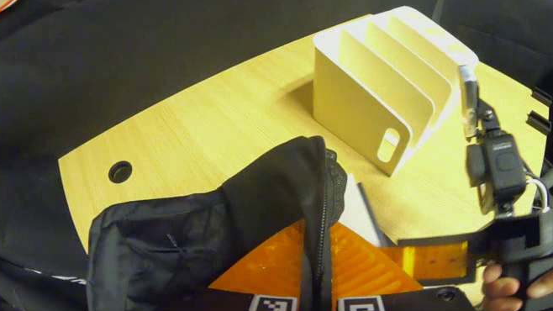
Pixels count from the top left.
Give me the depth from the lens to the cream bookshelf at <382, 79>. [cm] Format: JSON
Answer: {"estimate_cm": 45.0}
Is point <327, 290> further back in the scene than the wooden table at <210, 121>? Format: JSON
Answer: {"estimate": false}
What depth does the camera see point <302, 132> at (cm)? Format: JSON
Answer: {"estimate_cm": 54.9}
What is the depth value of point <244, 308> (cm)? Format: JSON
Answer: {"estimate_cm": 7.2}
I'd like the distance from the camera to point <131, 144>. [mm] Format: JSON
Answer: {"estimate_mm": 541}
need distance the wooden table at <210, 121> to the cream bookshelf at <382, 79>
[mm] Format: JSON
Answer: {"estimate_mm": 372}
